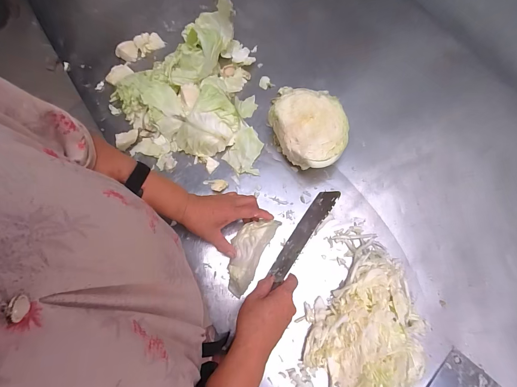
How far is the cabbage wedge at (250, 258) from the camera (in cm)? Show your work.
Endpoints: (275, 220), (236, 297)
Real size ≈ 15.1 cm
Apparent size = √((275 − 236)² + (297 − 220)²) = 86 px
Focal length ≈ 280 px
Distance from the camera = focal length × real size ÷ apparent size = 280 × 15.1 ÷ 86 = 49.2 cm
